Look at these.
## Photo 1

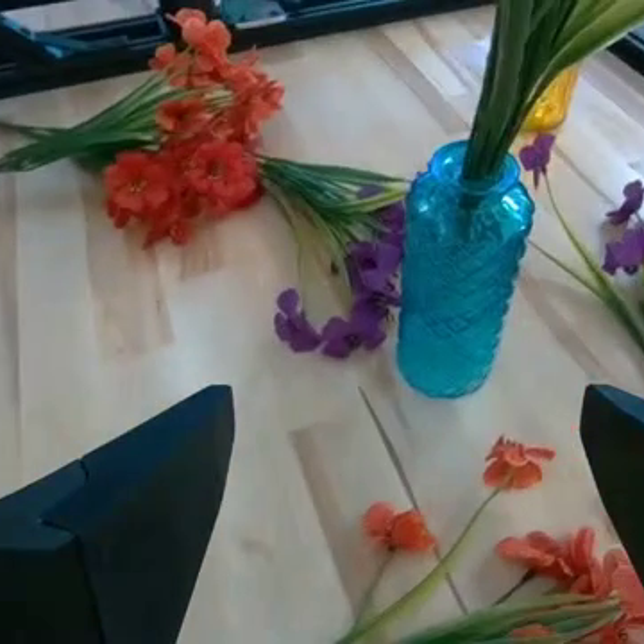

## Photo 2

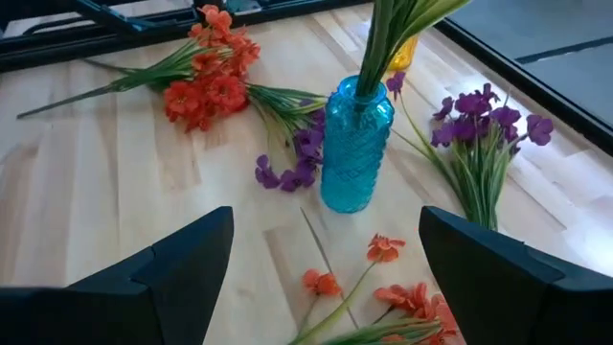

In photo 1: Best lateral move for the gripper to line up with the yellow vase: right.
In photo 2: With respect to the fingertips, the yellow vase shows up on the right side of the frame.
